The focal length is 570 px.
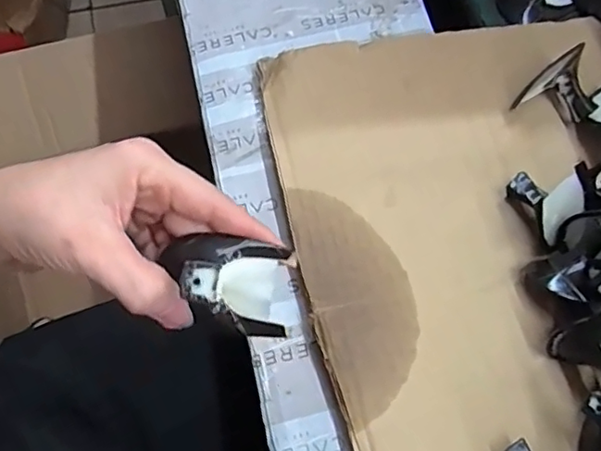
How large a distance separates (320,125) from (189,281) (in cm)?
20.4

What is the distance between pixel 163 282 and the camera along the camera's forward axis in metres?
0.259

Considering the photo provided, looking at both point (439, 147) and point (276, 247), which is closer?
point (276, 247)

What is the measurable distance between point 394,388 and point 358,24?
0.287m

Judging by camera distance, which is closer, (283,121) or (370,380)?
(370,380)

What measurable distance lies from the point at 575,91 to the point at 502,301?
0.172 m

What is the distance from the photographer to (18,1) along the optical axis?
43.82 inches

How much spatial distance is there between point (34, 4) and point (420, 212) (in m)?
1.052

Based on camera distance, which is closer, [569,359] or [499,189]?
[569,359]

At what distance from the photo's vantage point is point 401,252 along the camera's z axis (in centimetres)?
38.4

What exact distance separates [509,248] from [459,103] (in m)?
0.117

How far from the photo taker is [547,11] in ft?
1.592

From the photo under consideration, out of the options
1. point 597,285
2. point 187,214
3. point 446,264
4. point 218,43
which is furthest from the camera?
point 218,43

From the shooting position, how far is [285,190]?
39.0 cm

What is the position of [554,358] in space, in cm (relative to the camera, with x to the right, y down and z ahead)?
(16.3, 8.6, 36.7)

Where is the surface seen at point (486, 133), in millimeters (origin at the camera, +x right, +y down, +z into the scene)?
(139, -68, 426)

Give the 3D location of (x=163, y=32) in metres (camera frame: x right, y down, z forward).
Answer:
(-0.231, -0.324, 0.966)

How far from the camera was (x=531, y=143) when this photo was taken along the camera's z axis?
0.430 m

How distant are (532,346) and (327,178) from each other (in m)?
0.174

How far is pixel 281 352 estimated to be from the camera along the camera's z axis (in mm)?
370

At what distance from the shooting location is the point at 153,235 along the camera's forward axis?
11.98 inches

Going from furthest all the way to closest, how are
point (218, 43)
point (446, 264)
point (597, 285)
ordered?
point (218, 43) > point (446, 264) > point (597, 285)

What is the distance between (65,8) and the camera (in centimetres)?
144.1
